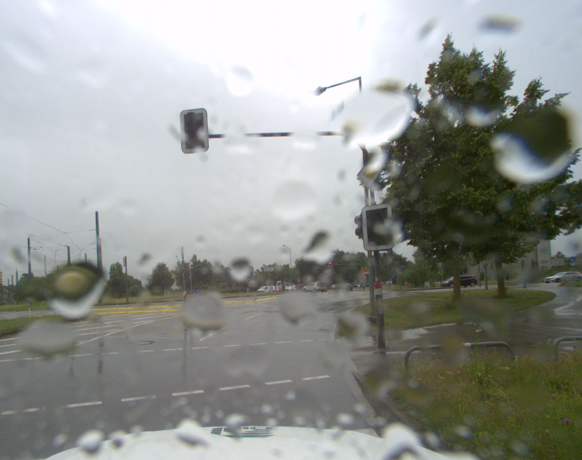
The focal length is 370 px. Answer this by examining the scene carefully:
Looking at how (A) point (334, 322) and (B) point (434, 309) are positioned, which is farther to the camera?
(B) point (434, 309)

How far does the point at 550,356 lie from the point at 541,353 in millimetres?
429

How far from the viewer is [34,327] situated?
1207 cm

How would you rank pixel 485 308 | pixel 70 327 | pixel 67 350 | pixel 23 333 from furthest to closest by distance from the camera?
1. pixel 485 308
2. pixel 70 327
3. pixel 23 333
4. pixel 67 350

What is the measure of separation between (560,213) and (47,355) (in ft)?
90.9

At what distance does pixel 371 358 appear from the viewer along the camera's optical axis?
7.40 m

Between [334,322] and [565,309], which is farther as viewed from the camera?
[565,309]

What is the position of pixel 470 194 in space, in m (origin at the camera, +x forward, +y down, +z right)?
(15.29, -1.13, 6.44)

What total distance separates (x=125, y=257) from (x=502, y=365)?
30407 millimetres

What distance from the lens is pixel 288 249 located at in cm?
4583

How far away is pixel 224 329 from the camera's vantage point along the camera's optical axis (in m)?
12.1

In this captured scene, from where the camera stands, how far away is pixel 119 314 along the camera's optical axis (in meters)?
19.5

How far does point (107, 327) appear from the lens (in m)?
12.8

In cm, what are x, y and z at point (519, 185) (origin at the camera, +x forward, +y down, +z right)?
(1495, -138, 788)

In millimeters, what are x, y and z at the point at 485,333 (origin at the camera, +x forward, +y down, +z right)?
(9812, 2603, 4734)

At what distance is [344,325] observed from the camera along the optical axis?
40.2ft

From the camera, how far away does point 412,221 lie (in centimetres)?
1757

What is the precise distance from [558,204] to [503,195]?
14209mm

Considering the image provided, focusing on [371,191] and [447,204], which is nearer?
[371,191]

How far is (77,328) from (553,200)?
25194mm

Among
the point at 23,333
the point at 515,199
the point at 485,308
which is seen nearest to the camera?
the point at 23,333

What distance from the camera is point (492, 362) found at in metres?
5.14

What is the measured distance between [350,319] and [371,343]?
189 inches
